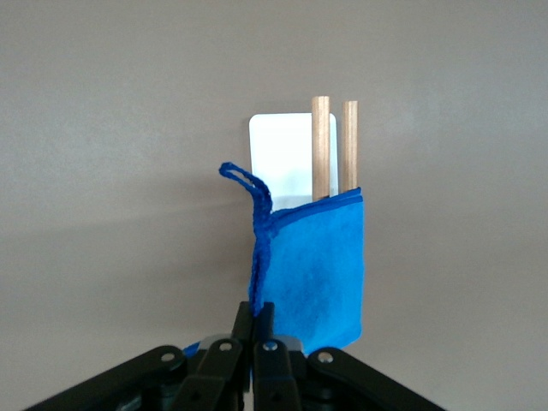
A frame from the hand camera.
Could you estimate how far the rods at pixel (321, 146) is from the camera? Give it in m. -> 0.271 m.
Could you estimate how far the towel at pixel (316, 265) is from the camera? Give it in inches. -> 8.2 in.
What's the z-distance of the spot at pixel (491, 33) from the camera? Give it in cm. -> 45.9 cm.
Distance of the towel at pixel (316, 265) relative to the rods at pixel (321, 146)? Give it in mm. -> 108 mm.
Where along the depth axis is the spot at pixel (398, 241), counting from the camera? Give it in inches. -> 18.0 in.
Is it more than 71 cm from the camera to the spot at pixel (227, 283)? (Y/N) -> N.
